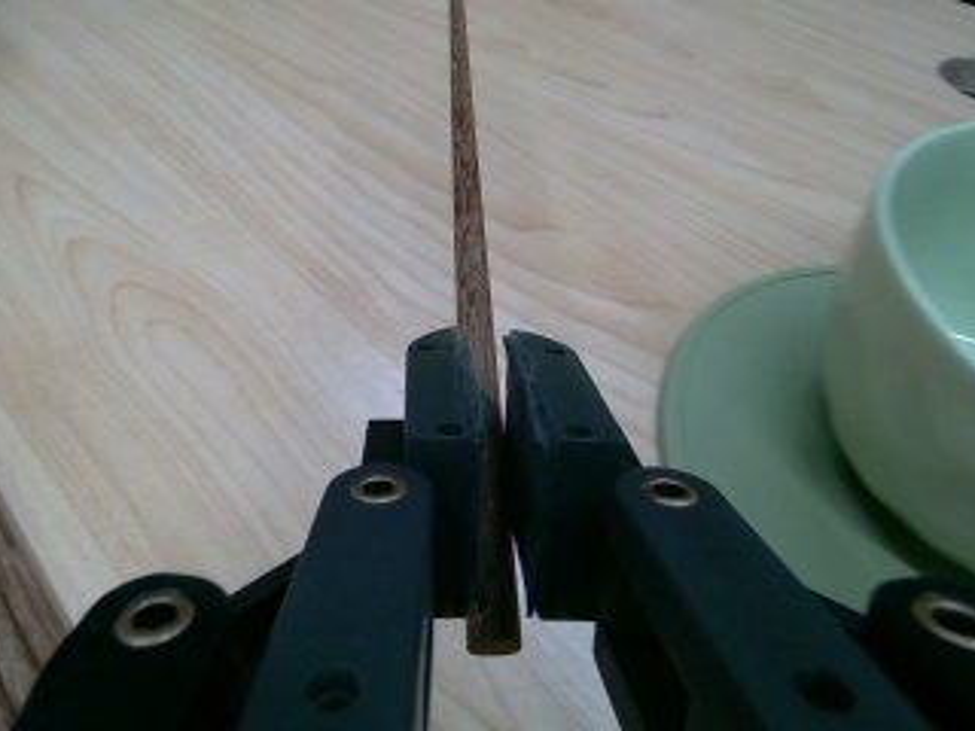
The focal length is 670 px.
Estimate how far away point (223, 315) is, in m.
0.20
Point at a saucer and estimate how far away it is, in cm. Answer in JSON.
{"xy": [744, 430], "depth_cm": 17.8}
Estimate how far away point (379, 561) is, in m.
0.06
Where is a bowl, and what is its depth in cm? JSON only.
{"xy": [924, 424], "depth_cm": 12.3}
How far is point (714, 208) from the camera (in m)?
0.25
